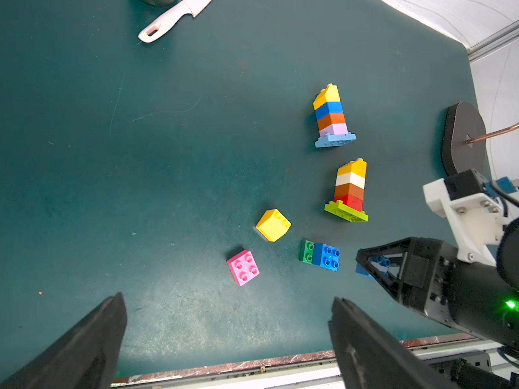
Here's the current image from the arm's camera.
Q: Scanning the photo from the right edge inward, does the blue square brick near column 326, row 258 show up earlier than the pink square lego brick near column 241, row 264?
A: yes
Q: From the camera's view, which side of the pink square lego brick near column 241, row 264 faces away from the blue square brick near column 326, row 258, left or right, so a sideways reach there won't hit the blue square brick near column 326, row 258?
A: left
